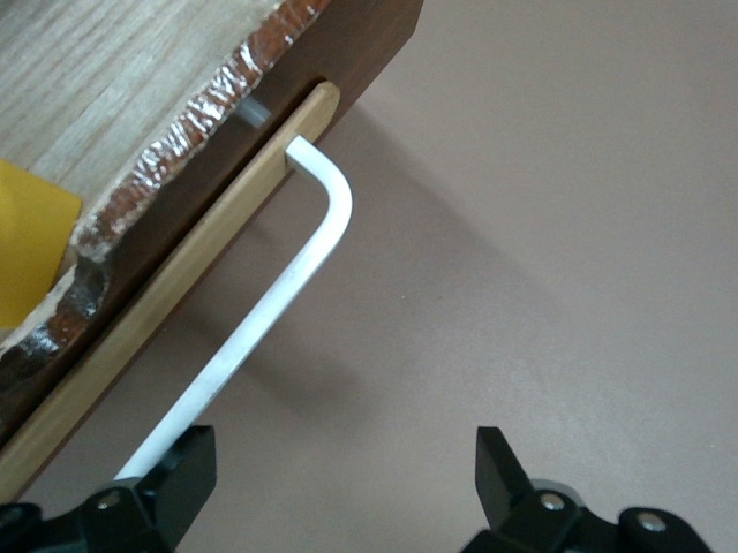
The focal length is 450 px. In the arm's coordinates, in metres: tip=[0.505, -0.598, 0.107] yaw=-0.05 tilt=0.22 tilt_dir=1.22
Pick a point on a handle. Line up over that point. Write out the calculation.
Handle: pixel (288, 288)
Where the gripper would land: (344, 404)
Error right in the picture ≈ -0.015 m
Error up in the picture ≈ 0.055 m
Picture right, in the arm's axes = (cos(yaw), sin(yaw)) = (cos(-0.05), sin(-0.05)) = (0.999, -0.050)
Picture up, in the arm's axes = (-sin(yaw), cos(yaw)) = (0.050, 0.999)
Move = error right · picture right + error up · picture up = -0.015 · (0.999, -0.050) + 0.055 · (0.050, 0.999) = (-0.012, 0.056) m
Goal = tip + move = (0.505, -0.598) + (-0.012, 0.056) = (0.493, -0.542) m
Distance to move = √((-0.012)² + 0.056²) = 0.057 m
Lined up before moving (within 0.02 m)? 0.057 ≥ 0.02, so no
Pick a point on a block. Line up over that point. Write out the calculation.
Block: pixel (23, 242)
Where the gripper would land: (344, 404)
Error right in the picture ≈ -0.136 m
Error up in the picture ≈ 0.084 m
Picture right, in the arm's axes = (cos(yaw), sin(yaw)) = (cos(-0.05), sin(-0.05)) = (0.999, -0.050)
Picture up, in the arm's axes = (-sin(yaw), cos(yaw)) = (0.050, 0.999)
Move = error right · picture right + error up · picture up = -0.136 · (0.999, -0.050) + 0.084 · (0.050, 0.999) = (-0.132, 0.091) m
Goal = tip + move = (0.505, -0.598) + (-0.132, 0.091) = (0.373, -0.507) m
Distance to move = √((-0.132)² + 0.091²) = 0.160 m
Lined up before moving (within 0.02 m)? 0.160 ≥ 0.02, so no
